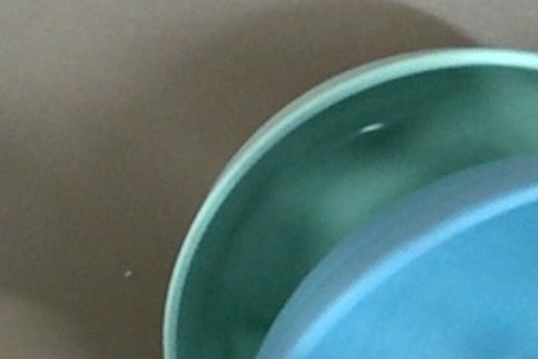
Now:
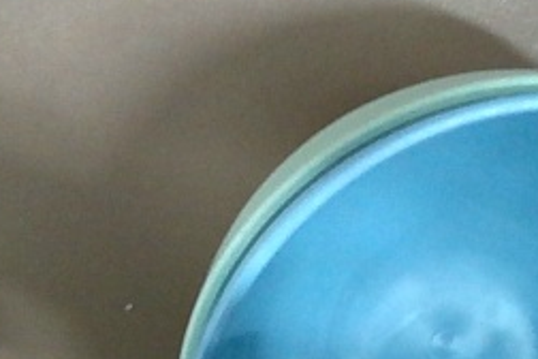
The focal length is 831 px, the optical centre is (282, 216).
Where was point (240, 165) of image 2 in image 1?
[224, 143]
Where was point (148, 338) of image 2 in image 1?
[143, 303]
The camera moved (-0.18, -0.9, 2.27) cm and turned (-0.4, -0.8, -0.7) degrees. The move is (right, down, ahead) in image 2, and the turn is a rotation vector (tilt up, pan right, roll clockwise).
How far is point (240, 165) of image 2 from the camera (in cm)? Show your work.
Match in image 1: (224, 143)
Lens distortion: small
Corrected for the turn = (224, 143) rotated by (0.4, 0.8, 0.7) degrees = (237, 137)
Disparity in y = 137 - 165 = -28 px
Pixels from centre = 137 - 216 = -79 px
Depth = (focal length * move down - pixels from centre * move ahead) / disparity = (831 * (-0.9) - (-79) * 2.27) / (-28) = (-747.9 - (-179.33)) / (-28) = -568.57 / (-28) = 20.3 cm
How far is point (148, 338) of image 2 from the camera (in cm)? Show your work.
Match in image 1: (143, 303)
Lens distortion: small
Corrected for the turn = (143, 303) rotated by (0.4, 0.8, 0.7) degrees = (154, 295)
Disparity in y = 295 - 338 = -43 px
Pixels from centre = 295 - 216 = 79 px
Depth = (focal length * move down - pixels from centre * move ahead) / disparity = (831 * (-0.9) - 79 * 2.27) / (-43) = (-747.9 - 179.33) / (-43) = -927.23 / (-43) = 21.6 cm
